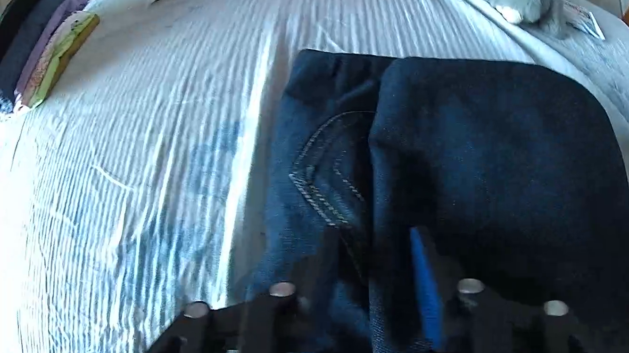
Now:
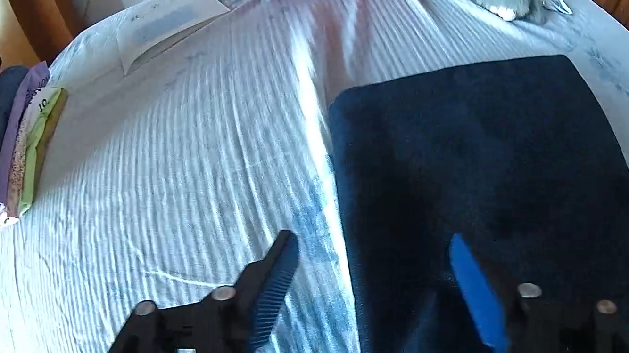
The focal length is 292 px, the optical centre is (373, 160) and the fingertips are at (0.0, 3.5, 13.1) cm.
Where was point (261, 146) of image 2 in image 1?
[200, 89]
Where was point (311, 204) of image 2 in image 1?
[209, 143]
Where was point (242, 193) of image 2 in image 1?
[170, 122]
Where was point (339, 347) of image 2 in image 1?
[174, 269]
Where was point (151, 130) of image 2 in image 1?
[139, 60]
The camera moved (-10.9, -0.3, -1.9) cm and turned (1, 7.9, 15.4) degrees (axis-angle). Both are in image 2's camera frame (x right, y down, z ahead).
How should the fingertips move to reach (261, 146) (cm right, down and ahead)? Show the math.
In image 1: (200, 89)
Lens distortion: too large to triangulate
Estimated depth ~ 22.2 cm
Right of the camera ~ -9.0 cm
Down from the camera ~ -1.1 cm
Offset = (right, down, depth) - fingertips = (-9.0, -1.1, 22.2) - (0.0, 3.5, 13.1) = (-9.0, -4.6, 9.1) cm
Between the fingers? no
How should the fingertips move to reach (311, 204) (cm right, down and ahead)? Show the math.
In image 1: (209, 143)
Lens distortion: too large to triangulate
Estimated depth ~ 20.0 cm
Right of the camera ~ -4.4 cm
Down from the camera ~ 3.1 cm
Offset = (right, down, depth) - fingertips = (-4.4, 3.1, 20.0) - (0.0, 3.5, 13.1) = (-4.4, -0.4, 6.9) cm
Between the fingers? no
